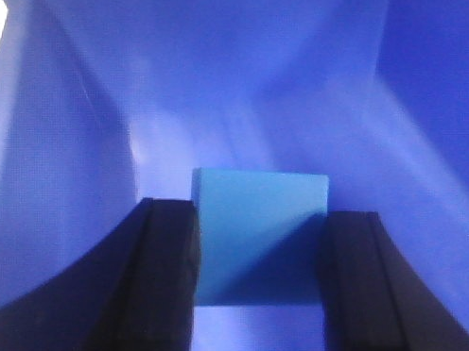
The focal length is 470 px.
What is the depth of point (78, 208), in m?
0.333
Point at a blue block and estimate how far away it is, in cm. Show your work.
Location: (262, 219)
Endpoints: (260, 173), (260, 303)
Apparent size = 303 - 173 = 130 px
Actual size ≈ 3.4 cm
Distance from the camera = focal length * actual size / apparent size = 470 * 3.4 / 130 = 12.3 cm
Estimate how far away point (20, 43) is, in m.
0.307
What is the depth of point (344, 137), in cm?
45.6
